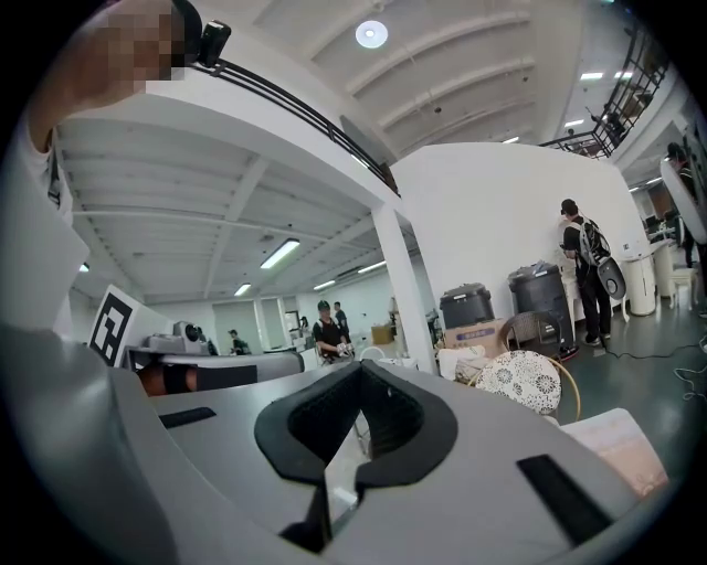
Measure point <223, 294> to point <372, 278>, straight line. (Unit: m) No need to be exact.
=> Approximately 4.3 meters
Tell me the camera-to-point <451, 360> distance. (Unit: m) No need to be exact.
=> Approximately 0.9 meters
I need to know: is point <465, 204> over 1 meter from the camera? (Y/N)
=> Y
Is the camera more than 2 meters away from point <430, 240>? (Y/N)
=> Y
